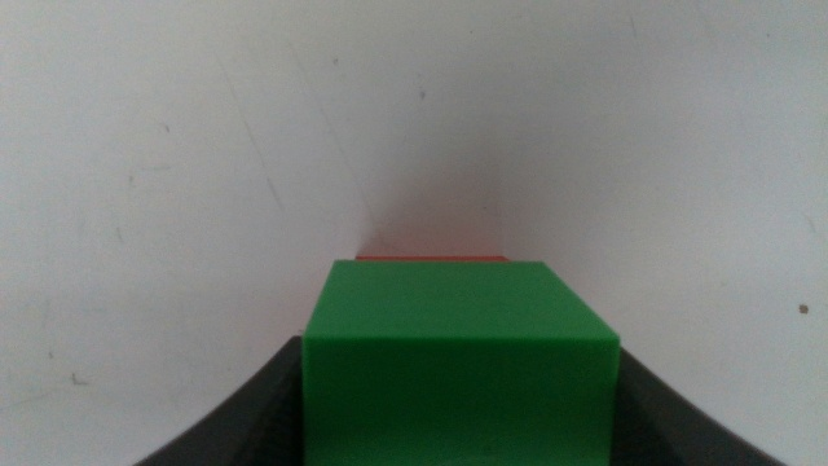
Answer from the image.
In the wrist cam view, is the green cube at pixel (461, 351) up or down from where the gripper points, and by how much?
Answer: up by 0.6 in
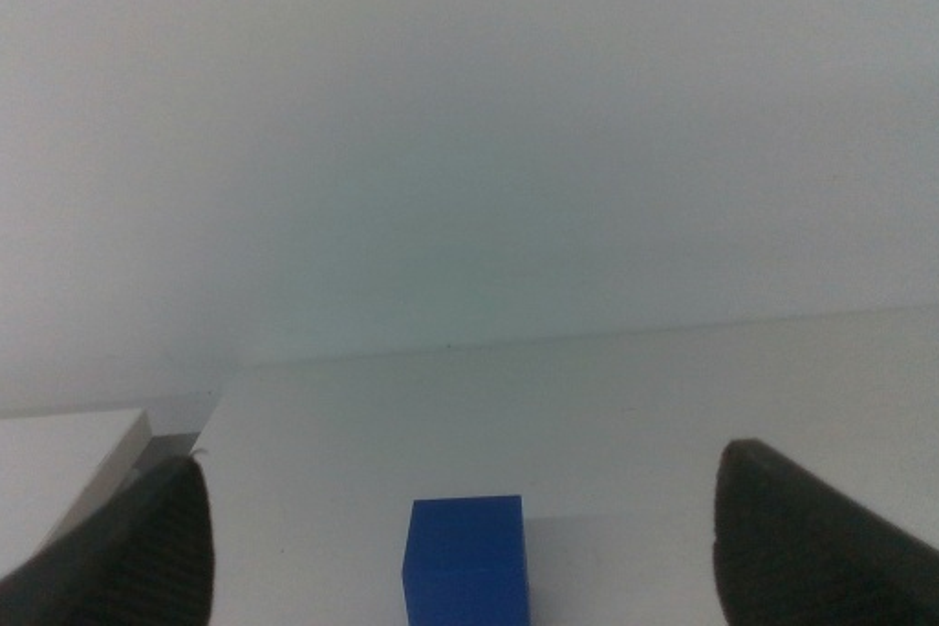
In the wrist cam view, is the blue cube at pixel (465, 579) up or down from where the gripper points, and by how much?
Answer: down by 6.1 in
